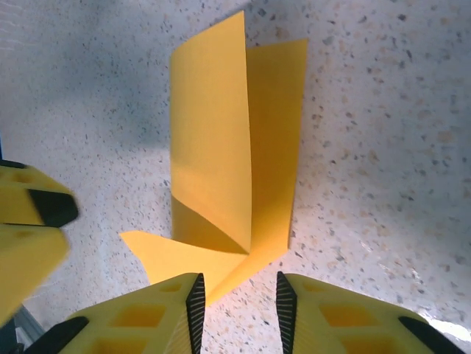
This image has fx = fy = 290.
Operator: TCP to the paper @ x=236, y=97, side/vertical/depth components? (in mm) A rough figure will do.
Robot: Move 2 millimeters left, 50 millimeters up and 56 millimeters forward.
